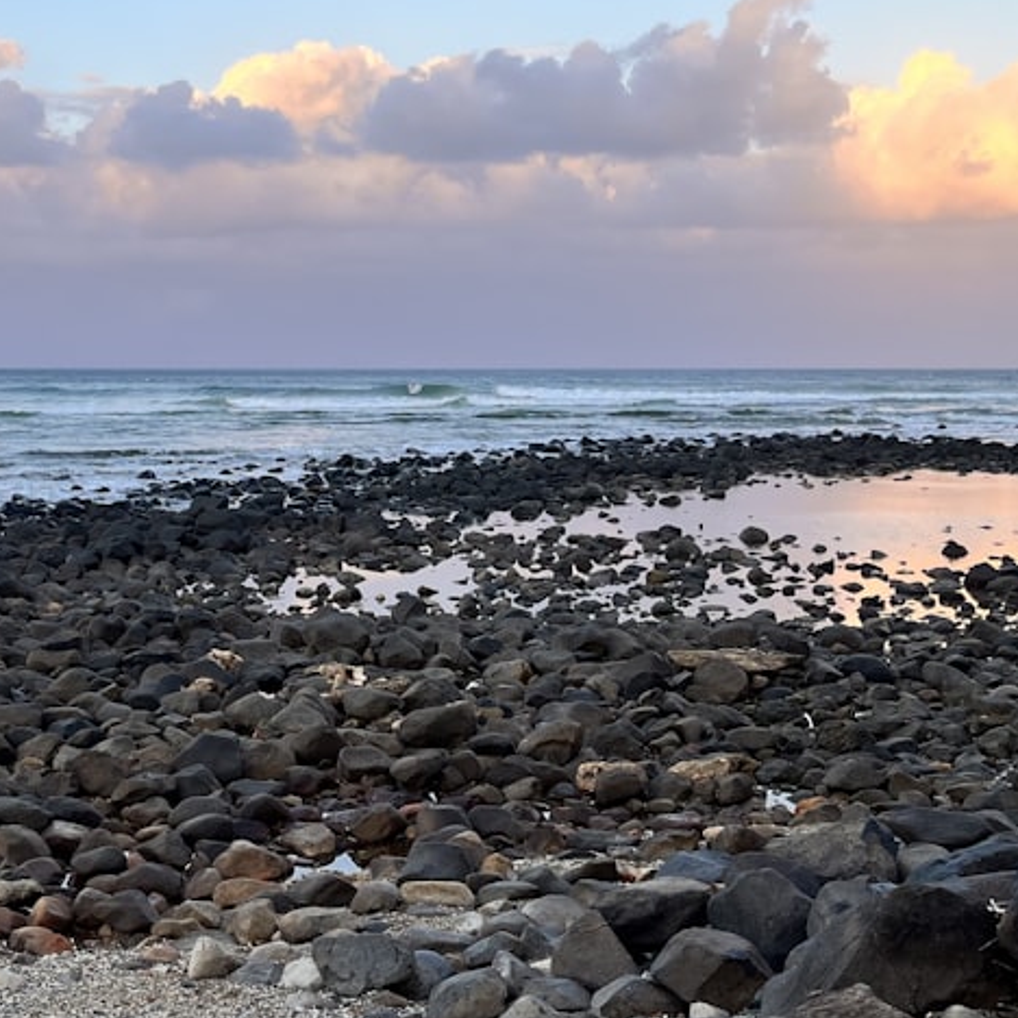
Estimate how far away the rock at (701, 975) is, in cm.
460.2
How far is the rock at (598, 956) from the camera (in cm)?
494.9
